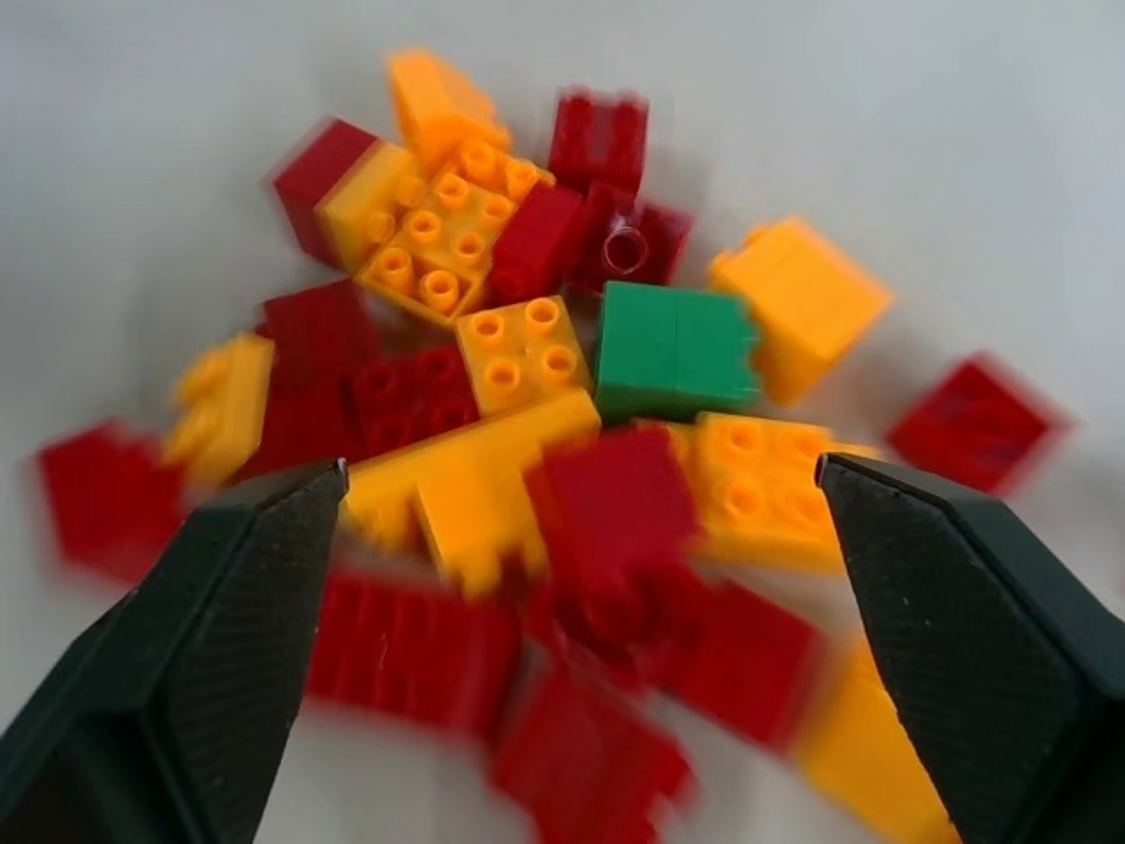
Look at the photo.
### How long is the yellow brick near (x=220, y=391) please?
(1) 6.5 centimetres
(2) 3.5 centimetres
2

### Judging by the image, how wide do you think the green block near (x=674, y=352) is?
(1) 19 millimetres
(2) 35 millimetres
2

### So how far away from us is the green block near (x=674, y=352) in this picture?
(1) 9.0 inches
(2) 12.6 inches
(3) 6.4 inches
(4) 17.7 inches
3

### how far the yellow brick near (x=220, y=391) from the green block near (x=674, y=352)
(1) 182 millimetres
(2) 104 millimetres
2

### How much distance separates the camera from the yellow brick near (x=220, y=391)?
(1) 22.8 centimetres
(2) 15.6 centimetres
2

